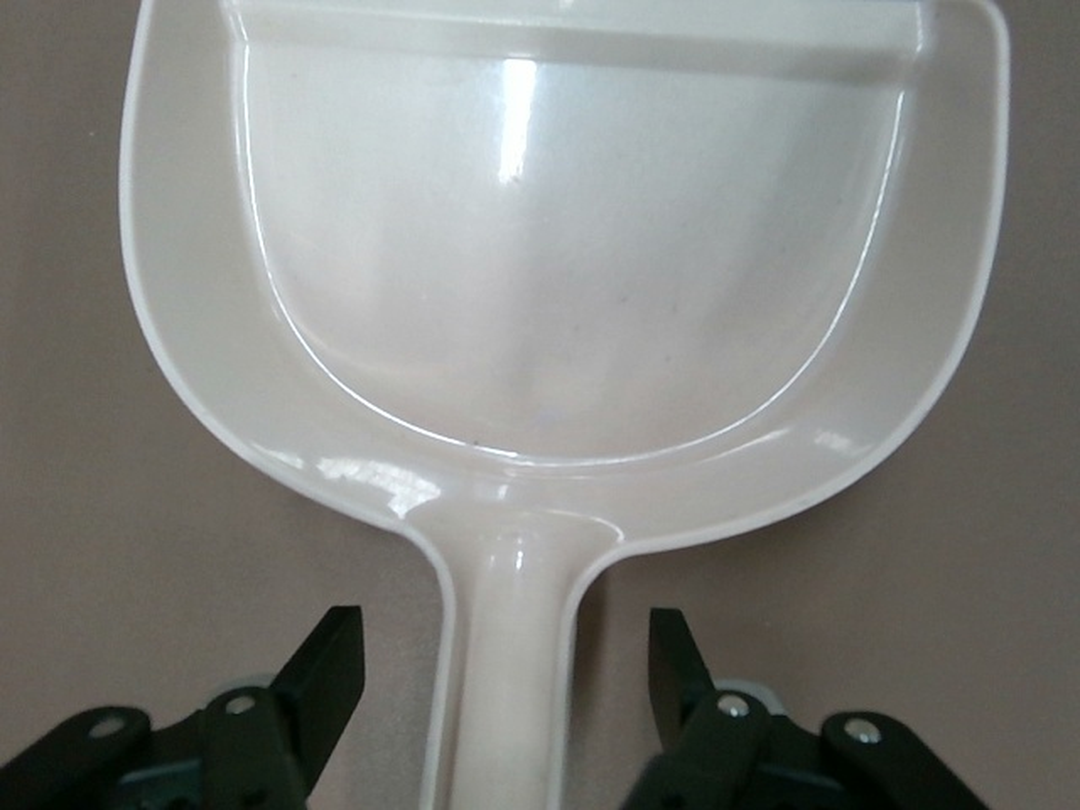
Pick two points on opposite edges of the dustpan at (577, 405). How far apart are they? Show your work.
True size ~ 18.3 cm
Edge pixels: (188, 405), (930, 405)
Size in pixels = 930 - 188 = 742 px
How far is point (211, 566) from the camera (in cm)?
21.2
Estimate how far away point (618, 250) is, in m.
0.203
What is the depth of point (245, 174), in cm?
20.4
